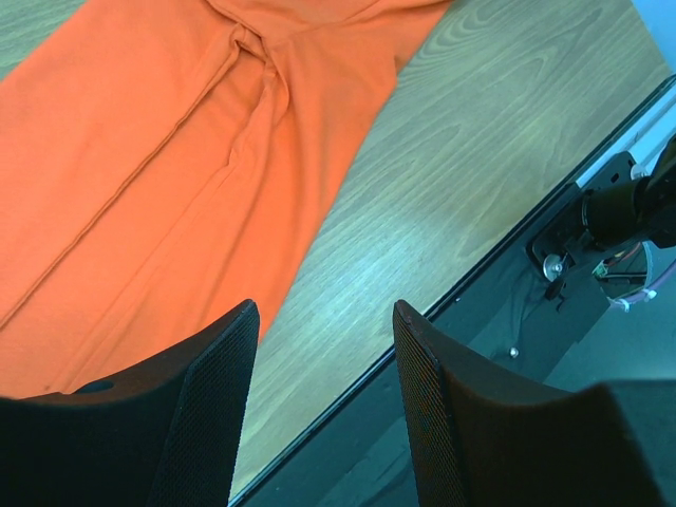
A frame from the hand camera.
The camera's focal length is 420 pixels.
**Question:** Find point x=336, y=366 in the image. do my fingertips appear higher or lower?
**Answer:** Higher.

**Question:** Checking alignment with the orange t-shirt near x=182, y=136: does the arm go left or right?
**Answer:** Left.

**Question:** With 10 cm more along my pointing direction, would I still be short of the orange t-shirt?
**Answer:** Yes.

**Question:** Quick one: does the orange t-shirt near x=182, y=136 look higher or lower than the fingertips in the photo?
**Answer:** Higher.

